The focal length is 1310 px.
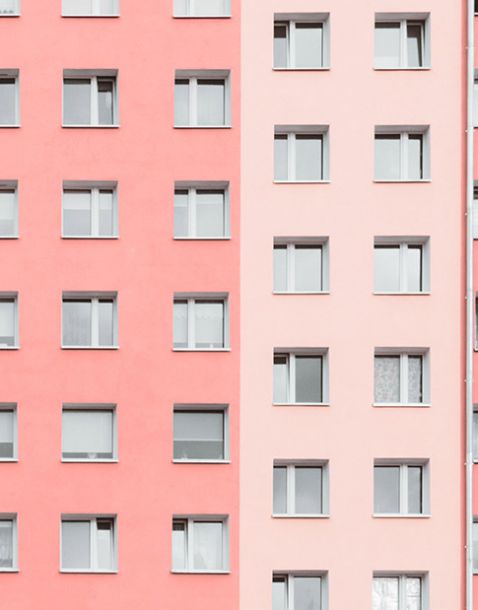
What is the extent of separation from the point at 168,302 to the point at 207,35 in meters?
7.01

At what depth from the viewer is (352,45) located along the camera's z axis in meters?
34.0

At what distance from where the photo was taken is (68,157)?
33.8 metres

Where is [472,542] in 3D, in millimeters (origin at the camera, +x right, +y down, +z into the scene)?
(5905, 6004, 33005)

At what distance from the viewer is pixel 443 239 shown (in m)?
33.5

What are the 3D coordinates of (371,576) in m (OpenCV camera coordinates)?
(3.29, 6.76, 32.57)

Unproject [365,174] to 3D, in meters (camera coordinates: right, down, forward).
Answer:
(3.25, -3.35, 33.70)

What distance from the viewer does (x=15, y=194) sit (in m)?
34.1

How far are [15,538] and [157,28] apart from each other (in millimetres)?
13568

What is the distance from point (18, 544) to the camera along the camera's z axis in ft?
107

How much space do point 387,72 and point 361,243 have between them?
14.9 feet

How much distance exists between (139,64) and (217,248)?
17.1ft

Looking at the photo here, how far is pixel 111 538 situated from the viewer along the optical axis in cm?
3297

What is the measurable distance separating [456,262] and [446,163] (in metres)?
2.59

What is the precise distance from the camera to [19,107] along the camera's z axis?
3399 cm

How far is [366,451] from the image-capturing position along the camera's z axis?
108 ft

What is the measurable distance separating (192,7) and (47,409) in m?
11.1

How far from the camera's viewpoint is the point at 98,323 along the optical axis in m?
33.6
